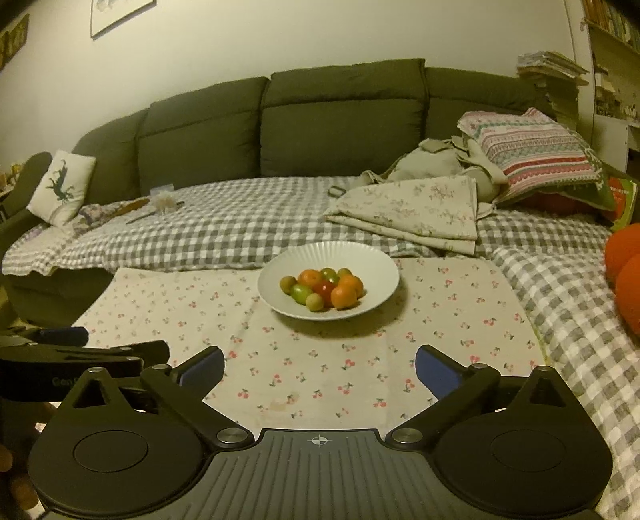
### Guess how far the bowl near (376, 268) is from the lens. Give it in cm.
46.9 cm.

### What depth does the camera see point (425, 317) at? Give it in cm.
The camera is 39.7 cm from point (425, 317).

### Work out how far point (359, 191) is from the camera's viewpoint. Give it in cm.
It's 69.9 cm away.

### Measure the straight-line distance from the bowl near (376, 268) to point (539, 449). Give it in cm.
Close to 43.1 cm.

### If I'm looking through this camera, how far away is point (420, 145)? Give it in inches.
Roughly 31.4 in.

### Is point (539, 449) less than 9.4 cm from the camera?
Yes.

